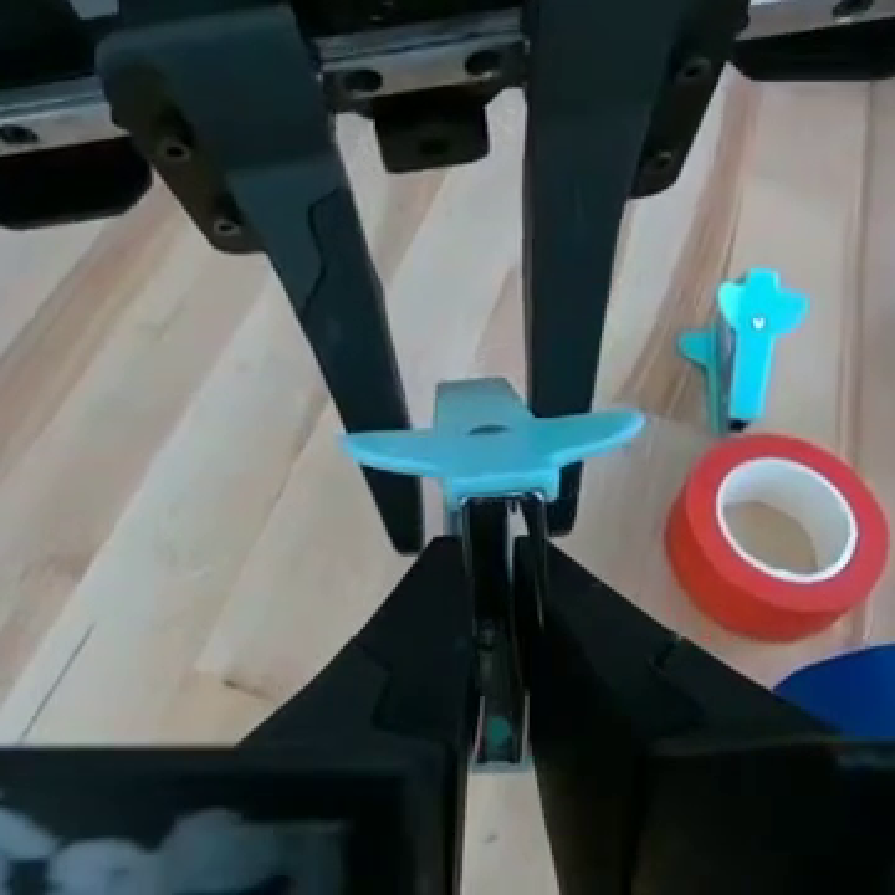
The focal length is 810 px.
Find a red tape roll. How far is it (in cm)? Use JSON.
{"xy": [776, 605], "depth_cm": 23.2}
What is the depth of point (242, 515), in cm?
26.7
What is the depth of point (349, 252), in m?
0.114
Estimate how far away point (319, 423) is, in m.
0.289
